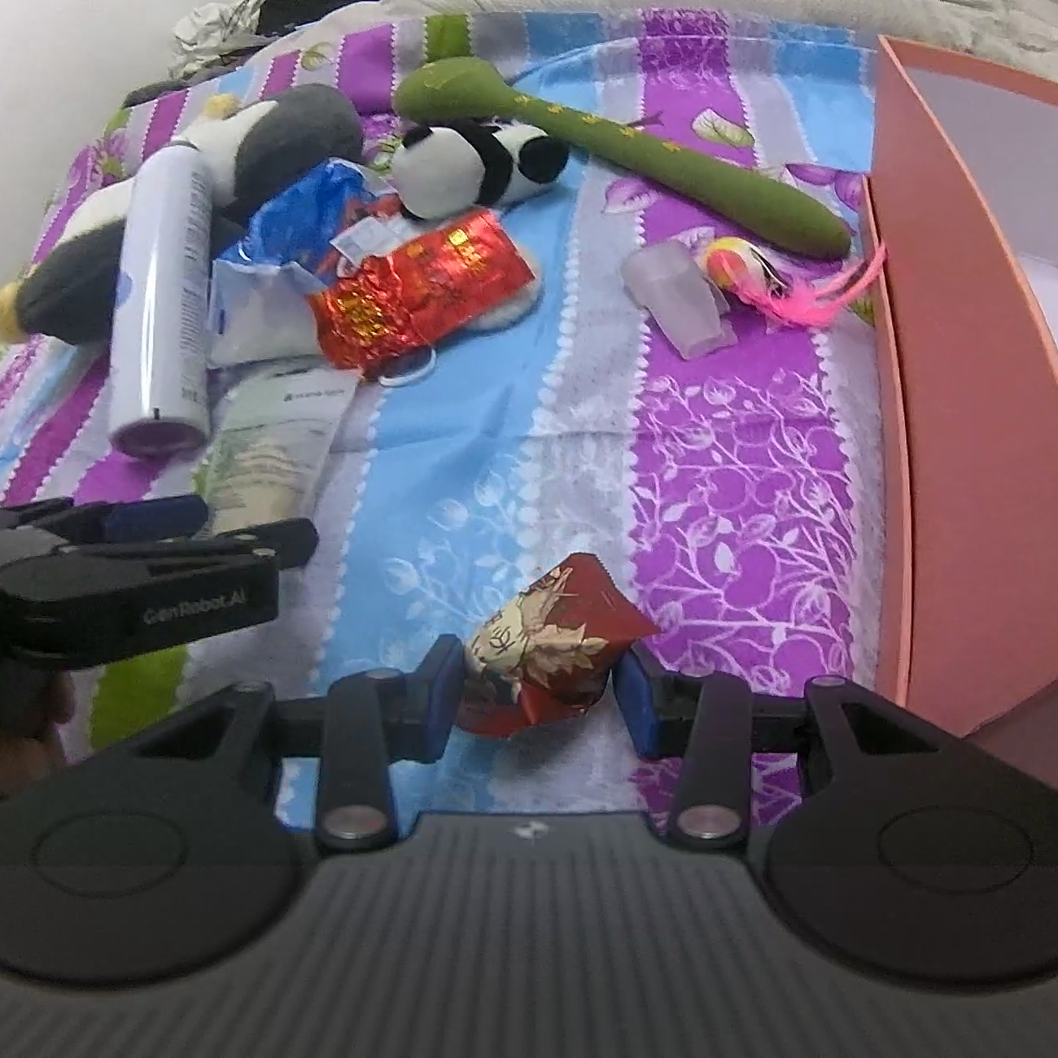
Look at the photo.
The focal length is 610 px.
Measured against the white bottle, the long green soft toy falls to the right in the image.
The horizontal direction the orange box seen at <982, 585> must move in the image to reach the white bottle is left.
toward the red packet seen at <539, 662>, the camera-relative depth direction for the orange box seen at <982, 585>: farther
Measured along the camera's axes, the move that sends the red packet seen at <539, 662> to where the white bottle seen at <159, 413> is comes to 7.4 inches to the left, 3.4 inches up and 4.5 inches forward.
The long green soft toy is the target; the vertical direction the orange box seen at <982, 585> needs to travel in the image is up.
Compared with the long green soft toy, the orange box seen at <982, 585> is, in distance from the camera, closer.
